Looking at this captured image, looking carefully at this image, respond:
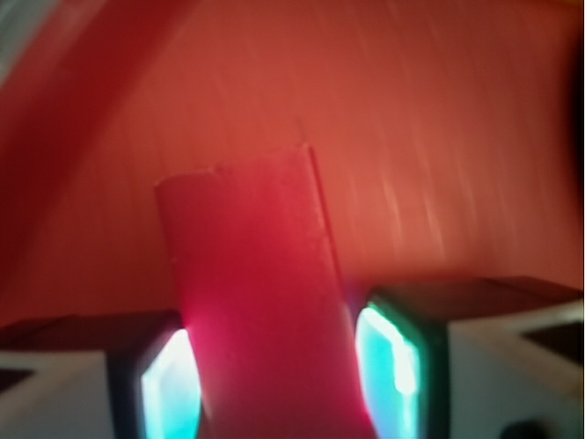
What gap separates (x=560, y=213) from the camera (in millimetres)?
69
